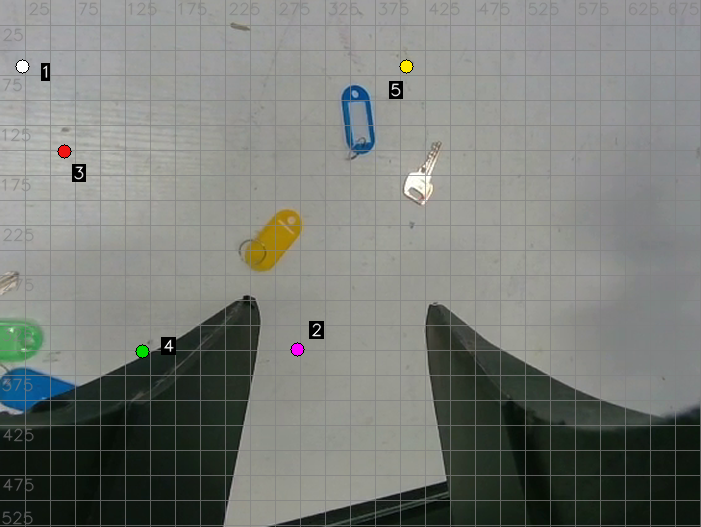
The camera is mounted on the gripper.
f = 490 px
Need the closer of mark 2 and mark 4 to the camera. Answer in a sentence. Of mark 2 and mark 4, the lower depth value goes to mark 4.
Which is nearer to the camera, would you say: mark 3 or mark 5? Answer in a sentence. Out of mark 3 and mark 5, closest to the camera is mark 3.
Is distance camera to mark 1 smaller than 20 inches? yes
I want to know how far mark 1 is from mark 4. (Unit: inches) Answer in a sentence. The Euclidean distance from mark 1 to mark 4 measures 6.9 inches.
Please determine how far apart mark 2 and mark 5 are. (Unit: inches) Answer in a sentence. The estimated distance from mark 5 to mark 2 is 8.9 inches.
